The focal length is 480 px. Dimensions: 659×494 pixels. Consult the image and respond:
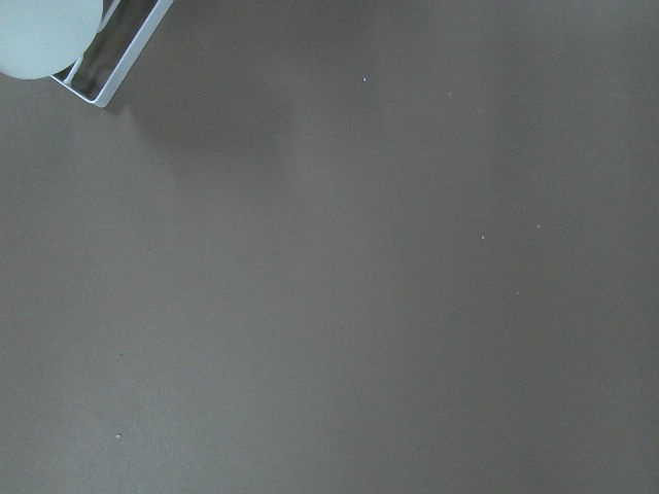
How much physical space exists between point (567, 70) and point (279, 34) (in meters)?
0.199

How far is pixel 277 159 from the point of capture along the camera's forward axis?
0.337 m

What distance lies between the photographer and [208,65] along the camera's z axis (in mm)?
334

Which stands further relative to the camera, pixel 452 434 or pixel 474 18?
pixel 452 434

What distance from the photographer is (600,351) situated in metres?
0.340

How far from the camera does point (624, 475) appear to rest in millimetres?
346

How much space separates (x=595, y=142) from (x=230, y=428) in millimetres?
330

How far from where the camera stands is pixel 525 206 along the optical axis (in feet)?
1.096

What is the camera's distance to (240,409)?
0.352m

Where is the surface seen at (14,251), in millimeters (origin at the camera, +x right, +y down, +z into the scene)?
(-230, 1, 349)

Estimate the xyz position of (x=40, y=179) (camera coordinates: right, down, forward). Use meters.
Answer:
(-0.208, -0.051, 0.344)

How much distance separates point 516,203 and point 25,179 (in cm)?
35.0

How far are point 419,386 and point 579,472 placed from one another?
0.133 meters

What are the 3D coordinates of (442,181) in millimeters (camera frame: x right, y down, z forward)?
(78, -48, 335)

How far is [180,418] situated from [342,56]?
0.286 meters

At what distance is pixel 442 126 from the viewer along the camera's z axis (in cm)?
33.2

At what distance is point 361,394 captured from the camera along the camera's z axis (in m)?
0.348

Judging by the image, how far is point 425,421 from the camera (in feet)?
1.142

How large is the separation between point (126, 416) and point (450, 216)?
0.915ft
